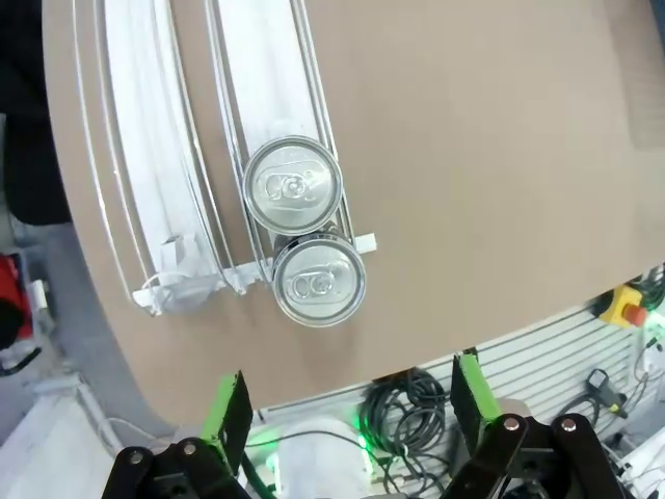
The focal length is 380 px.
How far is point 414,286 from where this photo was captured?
1.275ft

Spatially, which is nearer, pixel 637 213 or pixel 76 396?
pixel 637 213

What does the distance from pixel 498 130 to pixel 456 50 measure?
0.094 meters

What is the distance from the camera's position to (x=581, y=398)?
2.138ft

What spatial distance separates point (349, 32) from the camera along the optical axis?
1.036ft

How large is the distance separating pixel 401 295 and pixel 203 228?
21.1 cm

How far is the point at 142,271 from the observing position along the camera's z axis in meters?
0.344

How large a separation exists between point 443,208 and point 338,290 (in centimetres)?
19.9

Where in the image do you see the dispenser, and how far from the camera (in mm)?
(136, 156), 313 mm

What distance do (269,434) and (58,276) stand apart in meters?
1.154

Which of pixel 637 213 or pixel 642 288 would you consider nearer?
pixel 637 213

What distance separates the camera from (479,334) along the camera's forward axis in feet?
1.365

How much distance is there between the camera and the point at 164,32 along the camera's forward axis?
28.7cm

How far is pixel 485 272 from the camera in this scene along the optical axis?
0.396 meters

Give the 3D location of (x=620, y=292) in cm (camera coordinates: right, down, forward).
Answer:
(52.1, 6.7, 54.2)

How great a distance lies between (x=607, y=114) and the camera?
368 mm

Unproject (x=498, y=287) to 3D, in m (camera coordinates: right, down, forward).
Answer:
(0.189, 0.036, 0.403)

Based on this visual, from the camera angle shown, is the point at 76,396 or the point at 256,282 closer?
the point at 256,282
